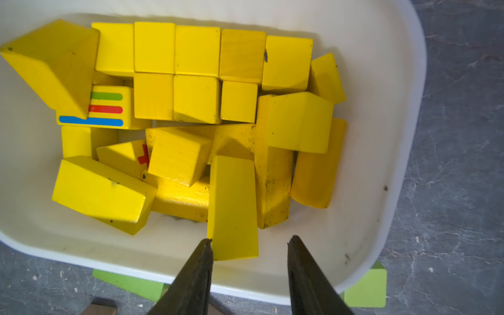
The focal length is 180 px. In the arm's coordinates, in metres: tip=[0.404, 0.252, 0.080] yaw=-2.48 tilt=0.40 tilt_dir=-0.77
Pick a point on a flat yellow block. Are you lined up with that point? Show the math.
Flat yellow block: at (231, 207)
Spot straight below the gripper: (249, 243)
Gap right in the image ≈ -0.011 m
Gap up in the image ≈ 0.018 m
Image right, in the arm's axes = (cos(yaw), sin(yaw)) = (cos(-2.48), sin(-2.48)) = (-0.789, -0.614)
Image up, in the arm's axes = (-sin(yaw), cos(yaw)) = (0.614, -0.789)
Move = gap right × image right + gap up × image up = -0.011 × (-0.789, -0.614) + 0.018 × (0.614, -0.789) = (0.020, -0.007) m
Goal = tip + move = (0.404, 0.252) + (0.020, -0.007) = (0.424, 0.245) m
Distance to move = √(0.020² + (-0.007)²) = 0.021 m
Lined up (within 0.02 m)? 0.021 ≥ 0.02, so no
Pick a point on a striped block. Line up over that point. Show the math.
Striped block: at (106, 109)
Spot straight below the gripper: (249, 243)
Gap right in the image ≈ -0.106 m
Gap up in the image ≈ 0.076 m
Image right, in the arm's axes = (cos(yaw), sin(yaw)) = (cos(-2.48), sin(-2.48)) = (-0.789, -0.614)
Image up, in the arm's axes = (-sin(yaw), cos(yaw)) = (0.614, -0.789)
Move = gap right × image right + gap up × image up = -0.106 × (-0.789, -0.614) + 0.076 × (0.614, -0.789) = (0.130, 0.005) m
Goal = tip + move = (0.404, 0.252) + (0.130, 0.005) = (0.534, 0.257) m
Distance to move = √(0.130² + 0.005²) = 0.130 m
Already lined up (within 0.02 m)? 0.130 ≥ 0.02, so no
